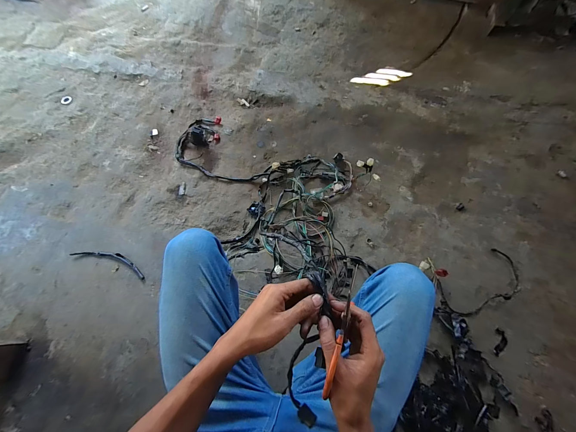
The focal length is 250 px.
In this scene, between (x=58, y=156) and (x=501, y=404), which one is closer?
(x=501, y=404)

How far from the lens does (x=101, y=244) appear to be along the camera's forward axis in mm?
857

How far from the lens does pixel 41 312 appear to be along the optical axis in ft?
2.542

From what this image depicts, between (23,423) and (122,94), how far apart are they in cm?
120.8

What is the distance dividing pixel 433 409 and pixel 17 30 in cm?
244.0

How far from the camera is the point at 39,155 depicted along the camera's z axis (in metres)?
1.018

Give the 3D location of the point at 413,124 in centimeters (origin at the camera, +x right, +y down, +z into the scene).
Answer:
(52.0, -37.7, 102.4)

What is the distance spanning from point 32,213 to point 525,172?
6.011 ft

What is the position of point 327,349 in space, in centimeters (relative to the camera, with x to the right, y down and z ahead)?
(5.2, 17.3, 32.0)

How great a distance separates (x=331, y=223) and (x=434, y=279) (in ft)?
1.201

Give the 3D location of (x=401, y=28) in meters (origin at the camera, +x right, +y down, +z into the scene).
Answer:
(0.563, -0.930, 1.223)

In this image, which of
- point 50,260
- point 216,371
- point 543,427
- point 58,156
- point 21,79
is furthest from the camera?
point 21,79

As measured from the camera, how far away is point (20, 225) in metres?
0.891

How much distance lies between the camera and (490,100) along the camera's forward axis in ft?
3.517

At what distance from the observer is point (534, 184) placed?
900 millimetres

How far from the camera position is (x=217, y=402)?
438 millimetres

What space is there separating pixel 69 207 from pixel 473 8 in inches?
81.01

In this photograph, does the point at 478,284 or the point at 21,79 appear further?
the point at 21,79

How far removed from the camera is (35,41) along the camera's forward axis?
49.61 inches

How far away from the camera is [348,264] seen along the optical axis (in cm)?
79.7

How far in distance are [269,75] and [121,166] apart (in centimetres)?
75.0

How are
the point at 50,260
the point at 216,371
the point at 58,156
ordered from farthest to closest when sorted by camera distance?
the point at 58,156
the point at 50,260
the point at 216,371

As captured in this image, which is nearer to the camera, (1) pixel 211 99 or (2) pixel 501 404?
(2) pixel 501 404
